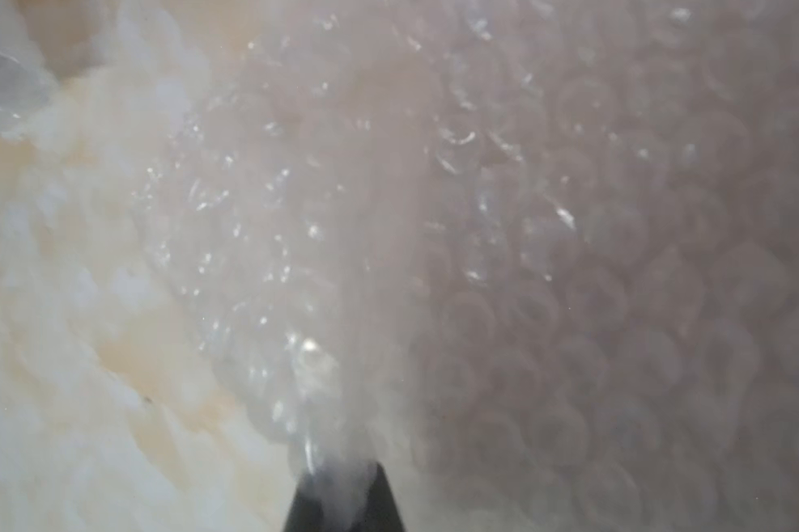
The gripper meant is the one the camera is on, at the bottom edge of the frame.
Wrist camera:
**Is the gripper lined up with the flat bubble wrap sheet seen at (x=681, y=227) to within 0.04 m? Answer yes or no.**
no

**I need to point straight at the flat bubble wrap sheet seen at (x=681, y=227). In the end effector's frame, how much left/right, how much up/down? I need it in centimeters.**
right by 5.3 cm, up by 4.5 cm

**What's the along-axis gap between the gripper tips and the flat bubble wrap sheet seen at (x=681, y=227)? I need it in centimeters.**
1.3 cm

